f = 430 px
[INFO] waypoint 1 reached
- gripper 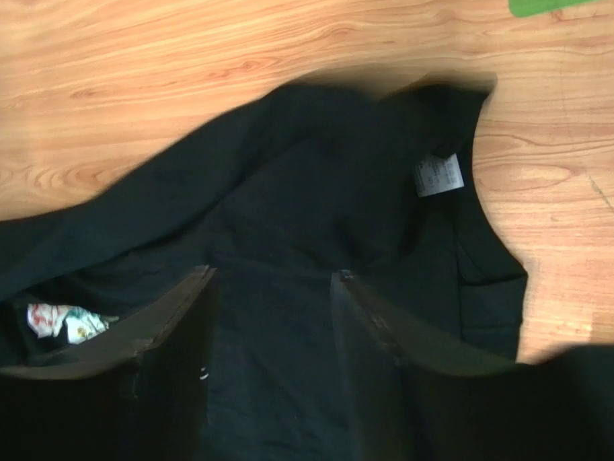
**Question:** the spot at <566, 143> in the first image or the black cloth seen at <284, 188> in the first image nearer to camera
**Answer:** spot at <566, 143> in the first image

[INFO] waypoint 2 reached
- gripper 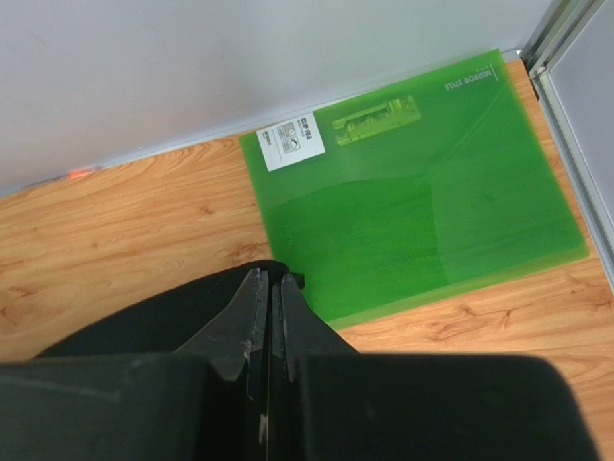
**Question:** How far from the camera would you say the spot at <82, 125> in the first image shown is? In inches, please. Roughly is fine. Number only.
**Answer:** 14

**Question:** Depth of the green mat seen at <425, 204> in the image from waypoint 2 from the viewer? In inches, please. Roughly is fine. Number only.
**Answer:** 19

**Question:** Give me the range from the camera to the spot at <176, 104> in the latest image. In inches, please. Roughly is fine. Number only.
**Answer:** 18

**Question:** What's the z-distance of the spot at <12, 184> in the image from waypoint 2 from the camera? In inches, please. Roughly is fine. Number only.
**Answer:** 21

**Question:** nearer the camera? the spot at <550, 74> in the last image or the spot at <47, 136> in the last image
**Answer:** spot at <47, 136> in the last image

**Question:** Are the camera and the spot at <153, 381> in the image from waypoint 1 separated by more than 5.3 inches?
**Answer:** No.

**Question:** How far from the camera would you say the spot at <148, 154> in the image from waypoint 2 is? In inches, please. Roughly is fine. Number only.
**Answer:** 21

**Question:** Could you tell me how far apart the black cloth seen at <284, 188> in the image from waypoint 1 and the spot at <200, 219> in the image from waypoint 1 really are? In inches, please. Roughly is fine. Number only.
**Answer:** 3

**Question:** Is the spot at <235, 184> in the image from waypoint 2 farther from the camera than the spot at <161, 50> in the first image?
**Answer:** Yes.

